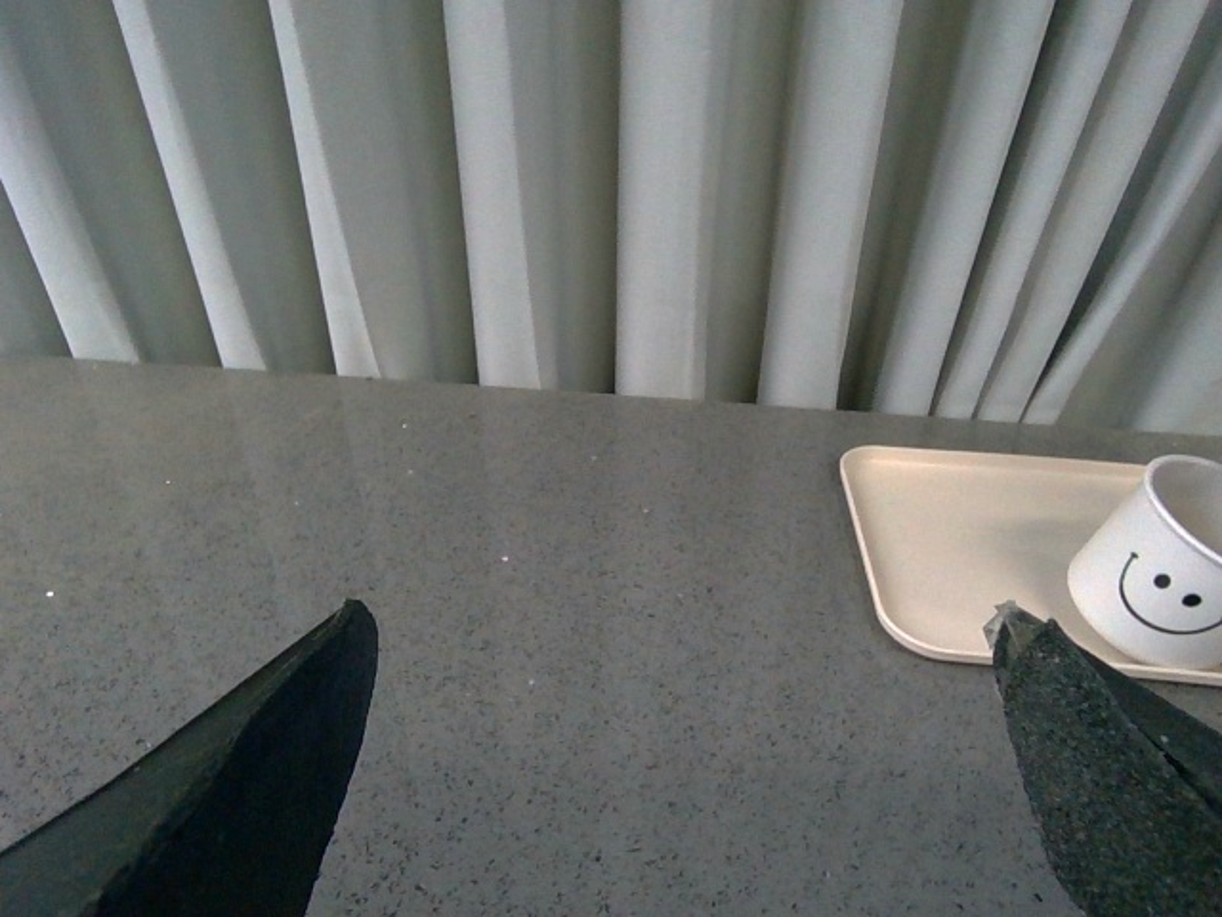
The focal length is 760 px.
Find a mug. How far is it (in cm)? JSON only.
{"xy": [1148, 572], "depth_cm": 39.8}
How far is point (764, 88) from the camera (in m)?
0.562
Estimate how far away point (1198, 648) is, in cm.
40.7
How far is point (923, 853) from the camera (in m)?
0.322
